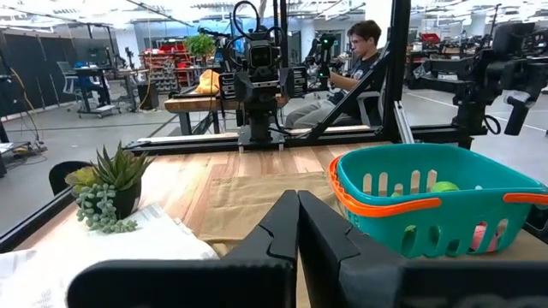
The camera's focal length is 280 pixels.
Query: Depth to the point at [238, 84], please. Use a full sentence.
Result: The point at [238, 84] has a depth from the camera of 1.8 feet.
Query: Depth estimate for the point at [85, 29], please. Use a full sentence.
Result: In camera coordinates, the point at [85, 29] has a depth of 14.9 feet.
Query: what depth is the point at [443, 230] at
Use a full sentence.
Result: From the lens, the point at [443, 230] is about 1.0 feet away.
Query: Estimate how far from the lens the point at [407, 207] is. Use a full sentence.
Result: The camera is separated from the point at [407, 207] by 0.9 feet.
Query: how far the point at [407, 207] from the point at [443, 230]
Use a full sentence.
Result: From the point at [407, 207] to the point at [443, 230] it is 0.2 feet.
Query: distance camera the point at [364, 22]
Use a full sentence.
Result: In camera coordinates, the point at [364, 22] has a depth of 6.5 feet.
